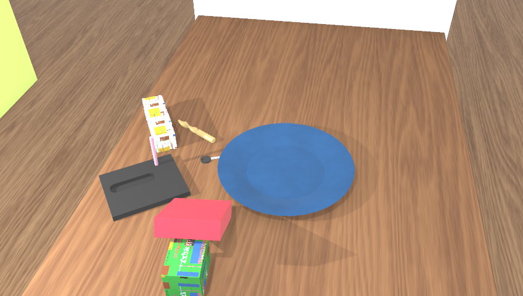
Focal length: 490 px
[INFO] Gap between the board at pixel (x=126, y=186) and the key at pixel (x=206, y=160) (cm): 5.0
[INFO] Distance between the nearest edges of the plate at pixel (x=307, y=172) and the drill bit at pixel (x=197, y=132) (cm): 4.2
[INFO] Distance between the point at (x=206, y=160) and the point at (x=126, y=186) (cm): 16.1
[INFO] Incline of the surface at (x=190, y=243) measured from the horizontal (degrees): 0
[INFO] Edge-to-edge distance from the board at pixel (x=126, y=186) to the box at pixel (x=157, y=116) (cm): 2.4
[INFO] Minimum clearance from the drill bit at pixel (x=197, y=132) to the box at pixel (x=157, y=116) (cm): 2.0
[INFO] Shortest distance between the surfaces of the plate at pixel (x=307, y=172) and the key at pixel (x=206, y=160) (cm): 1.8
